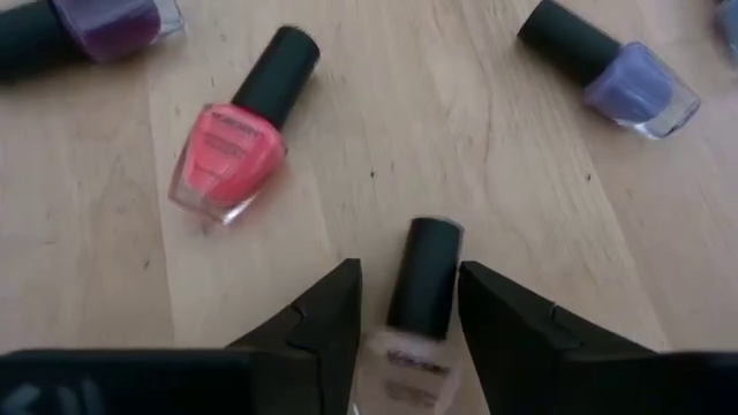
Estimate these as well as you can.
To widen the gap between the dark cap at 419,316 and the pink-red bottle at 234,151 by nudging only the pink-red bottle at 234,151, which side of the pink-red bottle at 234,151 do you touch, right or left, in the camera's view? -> right
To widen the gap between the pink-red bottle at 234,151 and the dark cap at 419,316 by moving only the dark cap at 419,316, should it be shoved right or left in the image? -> right
